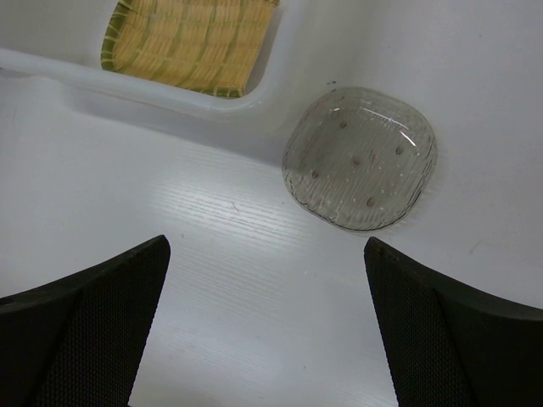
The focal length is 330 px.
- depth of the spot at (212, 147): 15.6 inches.
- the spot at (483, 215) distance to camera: 12.4 inches.
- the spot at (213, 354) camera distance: 13.9 inches.
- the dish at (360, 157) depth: 13.8 inches.
